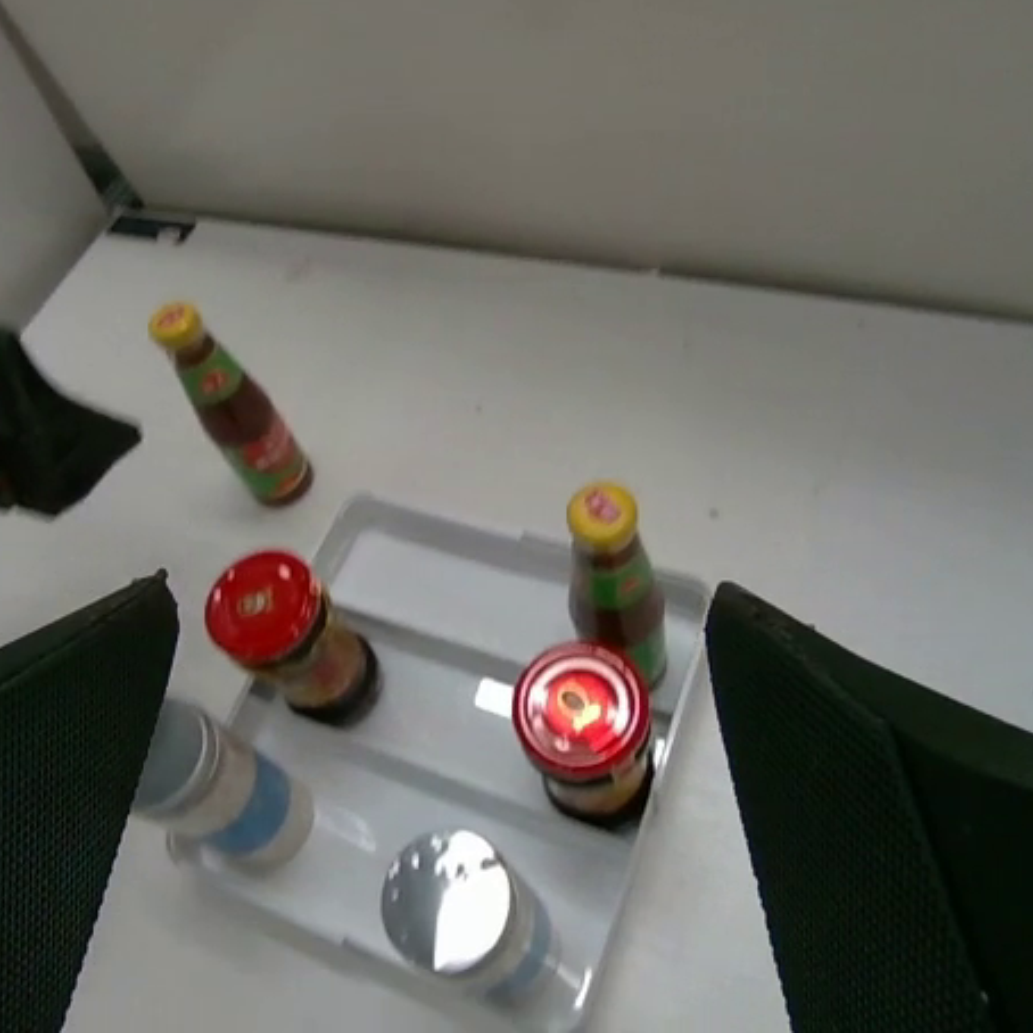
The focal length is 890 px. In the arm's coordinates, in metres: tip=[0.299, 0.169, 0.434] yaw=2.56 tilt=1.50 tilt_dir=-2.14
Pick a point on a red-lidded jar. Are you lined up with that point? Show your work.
Red-lidded jar: pixel (271, 617)
Spot straight below the gripper: (630, 960)
Error right in the image ≈ -0.168 m
Error up in the image ≈ 0.153 m
Image right, in the arm's axes = (cos(yaw), sin(yaw)) = (cos(2.56), sin(2.56)) = (-0.836, 0.549)
Image up, in the arm's axes = (-sin(yaw), cos(yaw)) = (-0.549, -0.836)
Move = error right * image right + error up * image up = -0.168 * (-0.836, 0.549) + 0.153 * (-0.549, -0.836) = (0.056, -0.220) m
Target = tip + move = (0.299, 0.169) + (0.056, -0.220) = (0.355, -0.051) m
Length of the move = sqrt(0.056^2 + (-0.220)^2) = 0.227 m
Lined up (within 0.02 m)? 0.227 >= 0.02, so no
